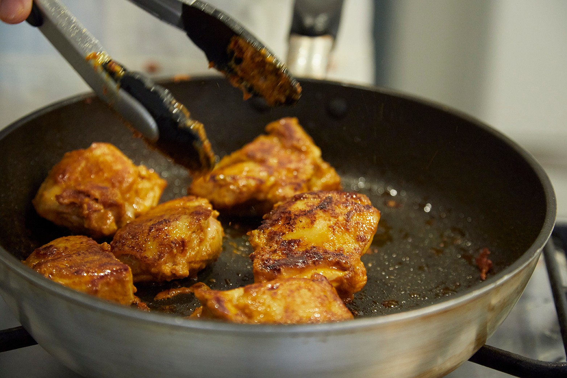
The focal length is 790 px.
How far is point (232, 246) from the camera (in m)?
0.469
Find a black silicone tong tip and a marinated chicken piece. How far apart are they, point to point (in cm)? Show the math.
Black silicone tong tip: pixel (168, 120), depth ≈ 40.8 cm
Marinated chicken piece: pixel (273, 302), depth ≈ 36.0 cm
Offset in the image plane ≈ 10.3 cm
Depth offset = 40.8 - 36.0 = 4.8 cm
Total distance = sqrt(offset in the image plane^2 + depth offset^2) = sqrt(10.3^2 + 4.8^2) = 11.4 cm
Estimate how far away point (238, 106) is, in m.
0.572
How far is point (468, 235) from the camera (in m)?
0.501
